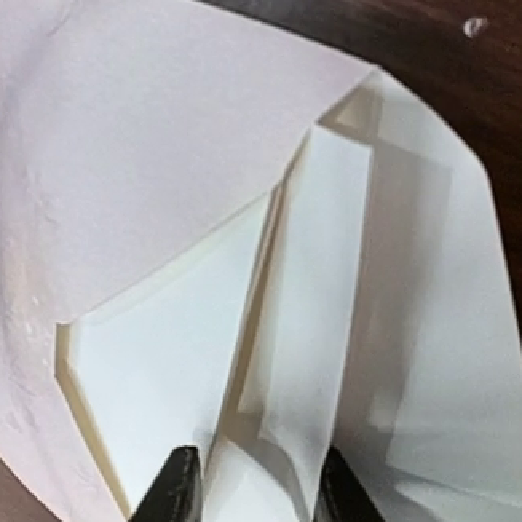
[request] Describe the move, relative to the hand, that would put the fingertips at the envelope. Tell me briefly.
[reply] I'd say 0.5 centimetres to the left, 4.0 centimetres up and 1.7 centimetres forward.
